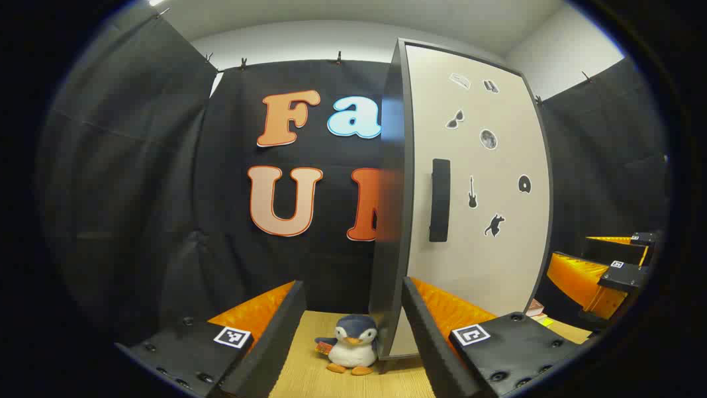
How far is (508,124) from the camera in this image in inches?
13.27

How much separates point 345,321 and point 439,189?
1.289 feet

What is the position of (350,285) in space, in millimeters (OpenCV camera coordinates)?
(-11, 399, 793)

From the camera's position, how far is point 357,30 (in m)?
0.985

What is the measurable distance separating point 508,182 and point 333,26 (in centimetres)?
150.5

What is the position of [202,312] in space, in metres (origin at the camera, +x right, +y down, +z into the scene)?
(-0.685, 0.611, 0.657)

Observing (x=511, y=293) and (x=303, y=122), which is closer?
(x=511, y=293)

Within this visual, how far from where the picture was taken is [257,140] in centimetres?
81.6

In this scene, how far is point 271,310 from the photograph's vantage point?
0.101m

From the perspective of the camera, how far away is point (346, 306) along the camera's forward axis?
0.793 meters

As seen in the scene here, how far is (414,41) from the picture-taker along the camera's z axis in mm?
369

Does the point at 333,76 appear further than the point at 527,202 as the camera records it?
Yes

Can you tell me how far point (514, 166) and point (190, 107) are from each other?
119.6cm

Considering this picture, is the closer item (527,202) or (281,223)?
(527,202)

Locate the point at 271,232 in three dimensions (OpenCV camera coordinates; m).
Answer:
(-0.330, 0.159, 0.806)

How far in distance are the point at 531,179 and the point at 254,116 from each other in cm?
103.7

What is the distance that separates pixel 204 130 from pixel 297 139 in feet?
1.578

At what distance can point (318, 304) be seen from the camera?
2.617ft

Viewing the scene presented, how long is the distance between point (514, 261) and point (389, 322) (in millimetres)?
283

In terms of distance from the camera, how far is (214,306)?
0.738 metres

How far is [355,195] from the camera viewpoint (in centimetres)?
80.8
